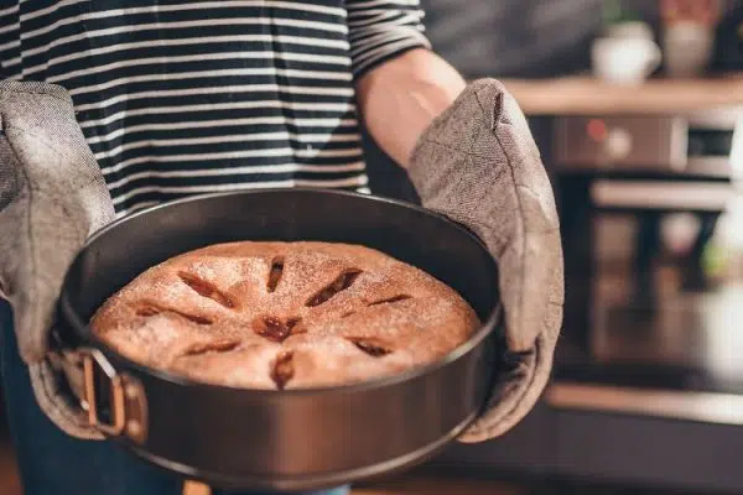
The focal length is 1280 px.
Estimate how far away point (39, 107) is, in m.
0.907
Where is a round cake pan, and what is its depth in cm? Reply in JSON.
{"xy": [282, 416], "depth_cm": 71.2}
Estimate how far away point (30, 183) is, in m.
0.832
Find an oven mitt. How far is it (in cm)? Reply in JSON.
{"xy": [510, 225], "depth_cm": 82.3}
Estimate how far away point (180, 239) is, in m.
0.925
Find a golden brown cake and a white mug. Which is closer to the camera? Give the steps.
Golden brown cake: at (284, 316), depth ≈ 86.0 cm
White mug: at (624, 60), depth ≈ 182.3 cm
Comparison: 86.0 < 182.3
Closer: golden brown cake
